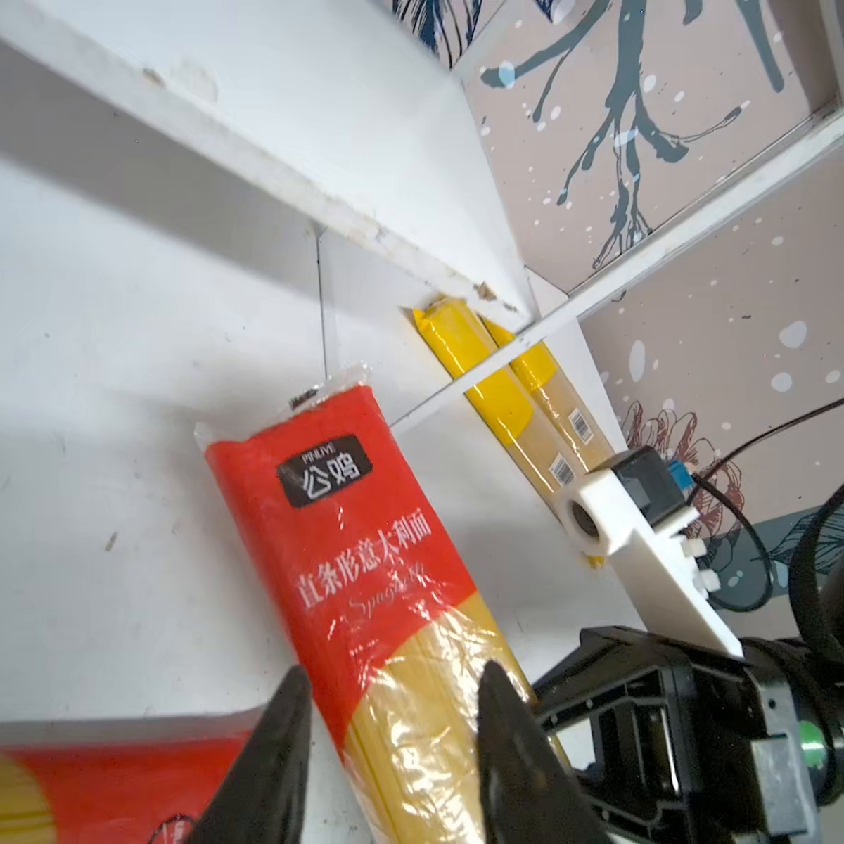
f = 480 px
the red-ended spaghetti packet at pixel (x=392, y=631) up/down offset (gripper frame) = Down 3 inches.
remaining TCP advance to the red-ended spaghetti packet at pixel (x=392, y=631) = 3 inches.
